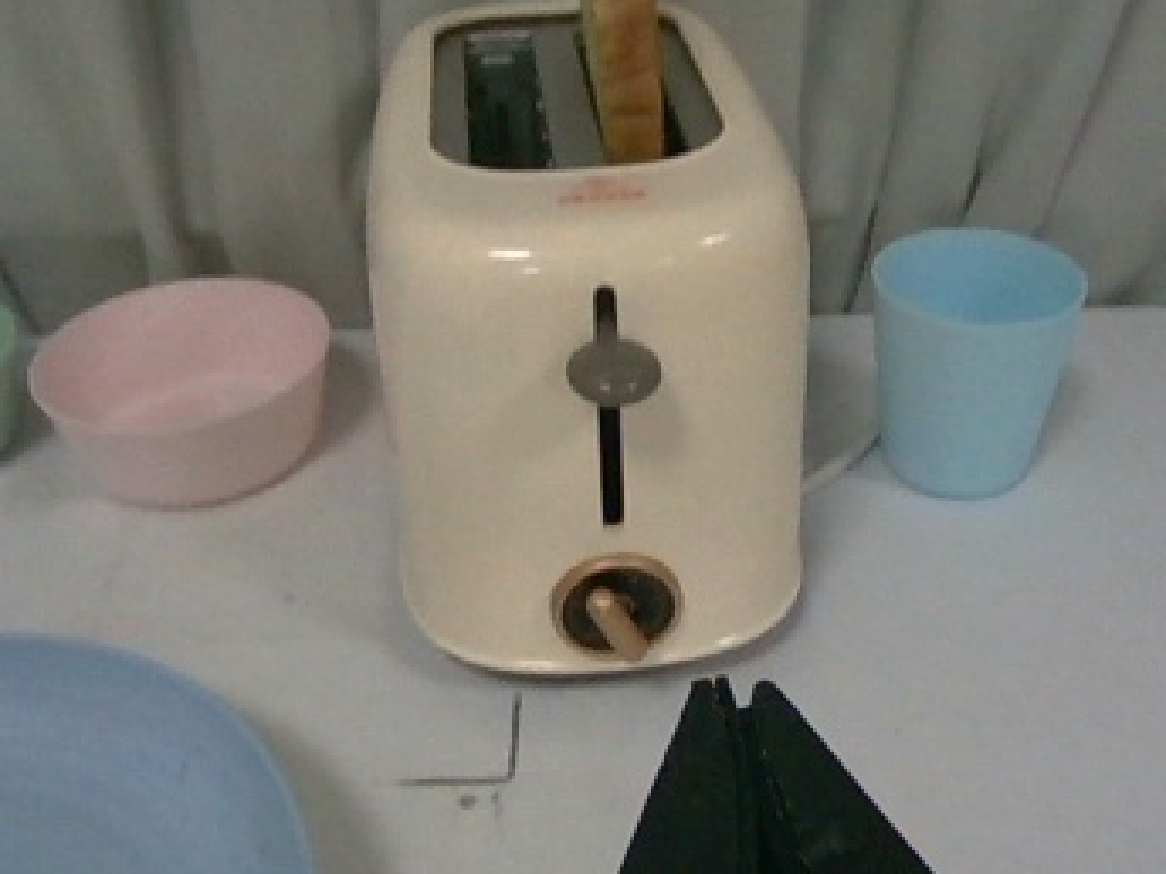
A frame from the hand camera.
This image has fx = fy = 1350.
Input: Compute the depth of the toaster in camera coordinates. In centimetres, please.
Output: ~36.3 cm
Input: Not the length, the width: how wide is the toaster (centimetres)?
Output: ~12.3 cm
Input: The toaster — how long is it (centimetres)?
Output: ~20.8 cm
